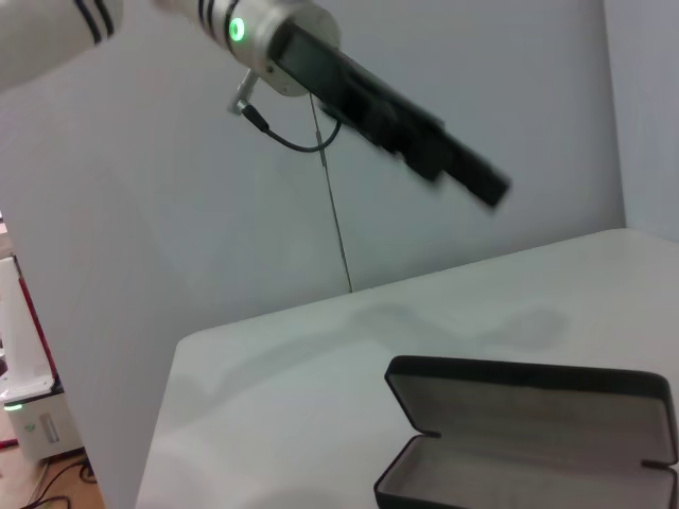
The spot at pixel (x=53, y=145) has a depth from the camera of 72.9 centimeters.
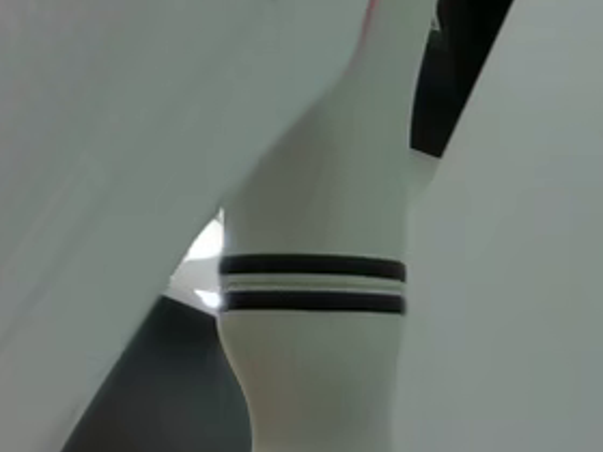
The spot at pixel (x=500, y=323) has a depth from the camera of 79.8 centimeters.
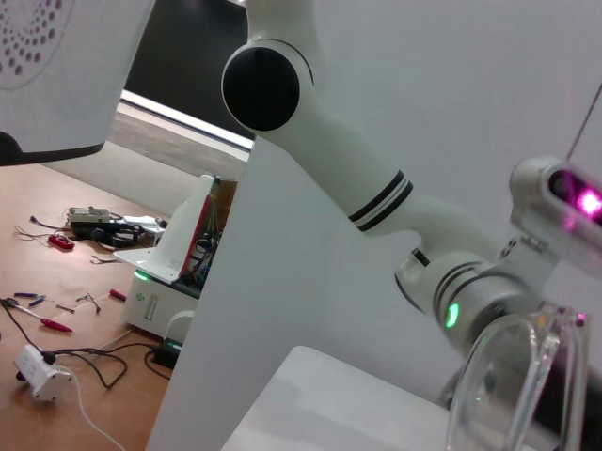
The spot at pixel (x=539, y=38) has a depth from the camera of 67.3 centimeters.
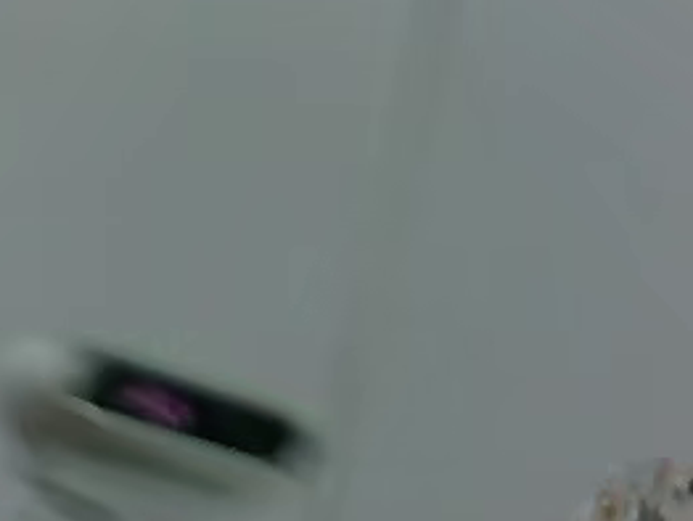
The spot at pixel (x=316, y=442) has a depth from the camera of 74.9 centimeters.
